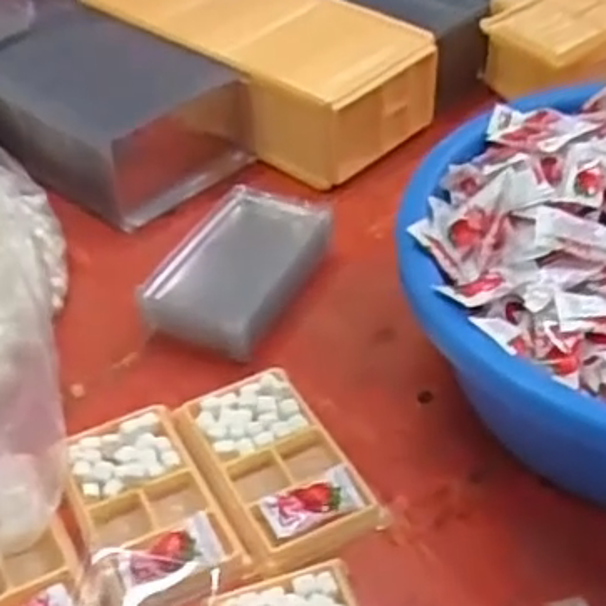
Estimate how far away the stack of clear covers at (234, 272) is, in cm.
66.2
